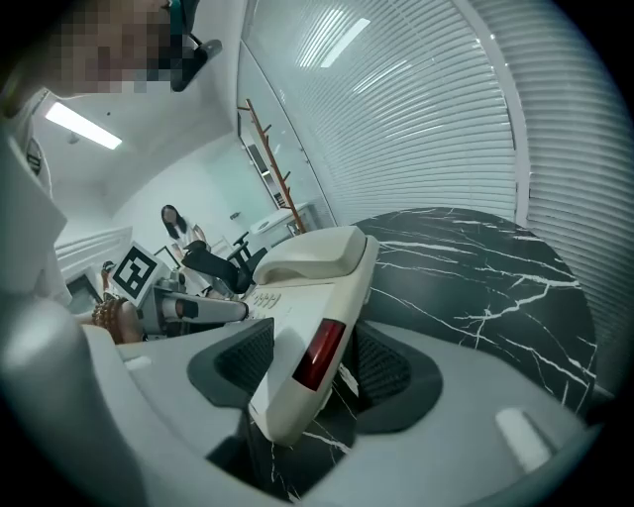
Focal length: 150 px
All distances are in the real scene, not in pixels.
Input: how far apart point (223,234) and point (257,201)
Output: 0.91 m
Input: Compare the depth of point (223,234) and point (412,233); which is closer to the camera?
Output: point (412,233)
Input: What's the difference between how far point (257,201) is and how far point (310,296) is from the camera?
Output: 2.62 m
Input: Depth reading at point (273,144)?
Output: 1.21 m
